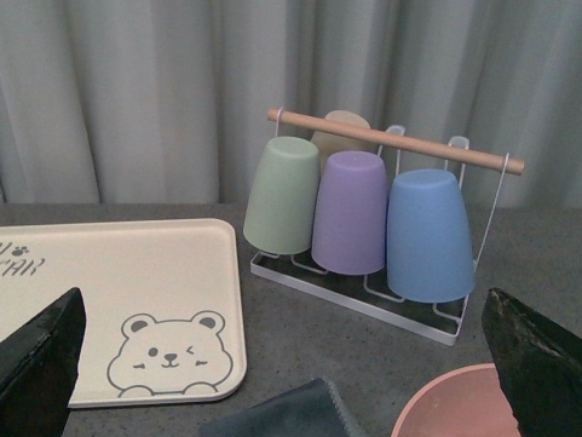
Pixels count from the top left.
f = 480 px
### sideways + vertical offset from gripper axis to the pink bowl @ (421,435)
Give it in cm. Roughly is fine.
right 12, then down 23

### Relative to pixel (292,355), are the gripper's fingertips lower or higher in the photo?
higher

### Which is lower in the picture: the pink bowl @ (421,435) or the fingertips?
the pink bowl @ (421,435)

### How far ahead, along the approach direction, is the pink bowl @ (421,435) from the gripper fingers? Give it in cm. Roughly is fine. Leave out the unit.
12

